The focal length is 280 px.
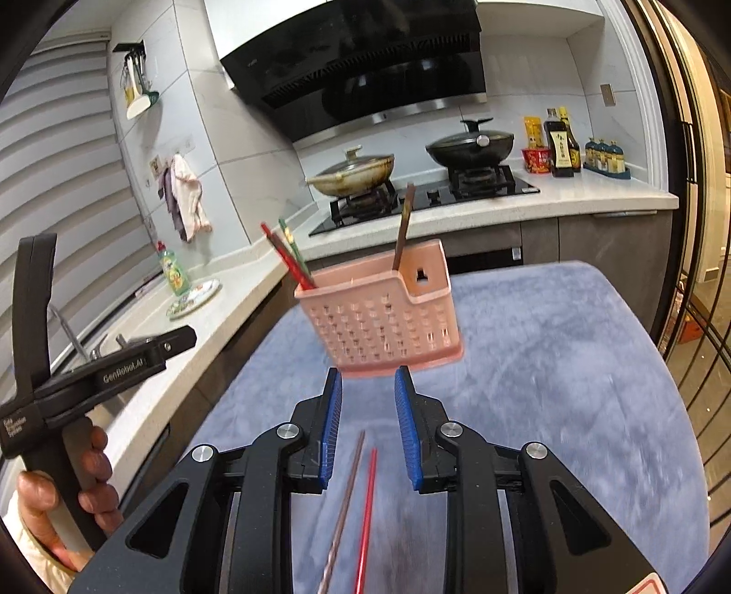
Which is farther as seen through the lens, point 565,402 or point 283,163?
point 283,163

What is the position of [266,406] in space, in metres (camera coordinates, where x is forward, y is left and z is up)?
(0.399, 0.155, -0.153)

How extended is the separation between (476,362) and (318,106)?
1.136 meters

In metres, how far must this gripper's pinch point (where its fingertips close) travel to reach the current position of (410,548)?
0.184

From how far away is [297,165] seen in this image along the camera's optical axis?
1.210m

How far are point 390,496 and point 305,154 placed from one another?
1377 millimetres

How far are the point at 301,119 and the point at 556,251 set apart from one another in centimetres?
109.2

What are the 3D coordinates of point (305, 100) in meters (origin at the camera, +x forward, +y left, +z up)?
(0.910, 0.249, 0.843)

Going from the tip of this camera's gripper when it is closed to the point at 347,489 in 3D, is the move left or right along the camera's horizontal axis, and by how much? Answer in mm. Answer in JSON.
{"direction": "left", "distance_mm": 21}

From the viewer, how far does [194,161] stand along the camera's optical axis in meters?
0.724

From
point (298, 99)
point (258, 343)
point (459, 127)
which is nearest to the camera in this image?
point (258, 343)

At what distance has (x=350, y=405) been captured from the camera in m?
0.355

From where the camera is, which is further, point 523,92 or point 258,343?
point 523,92

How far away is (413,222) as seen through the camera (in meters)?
0.719

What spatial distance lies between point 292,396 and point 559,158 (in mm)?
1095

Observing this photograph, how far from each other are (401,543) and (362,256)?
723 millimetres

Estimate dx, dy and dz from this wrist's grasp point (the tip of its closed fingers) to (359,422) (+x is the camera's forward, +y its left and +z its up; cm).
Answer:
(19.6, 1.0, -10.4)

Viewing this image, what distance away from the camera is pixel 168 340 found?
0.522 feet

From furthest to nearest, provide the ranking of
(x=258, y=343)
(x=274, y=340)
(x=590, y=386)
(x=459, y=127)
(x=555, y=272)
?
(x=459, y=127), (x=258, y=343), (x=274, y=340), (x=555, y=272), (x=590, y=386)

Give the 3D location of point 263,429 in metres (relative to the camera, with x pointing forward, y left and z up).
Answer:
(0.356, 0.146, -0.173)

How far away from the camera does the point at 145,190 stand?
2.674 ft

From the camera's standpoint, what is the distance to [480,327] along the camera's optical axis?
392 mm

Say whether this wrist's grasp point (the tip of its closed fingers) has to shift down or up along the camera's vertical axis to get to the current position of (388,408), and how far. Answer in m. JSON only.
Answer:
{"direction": "down", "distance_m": 0.087}

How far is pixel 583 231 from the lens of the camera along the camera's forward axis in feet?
2.007

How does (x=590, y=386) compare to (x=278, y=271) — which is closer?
(x=590, y=386)

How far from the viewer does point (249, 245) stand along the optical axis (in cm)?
87.2

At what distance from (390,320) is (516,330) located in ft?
0.606
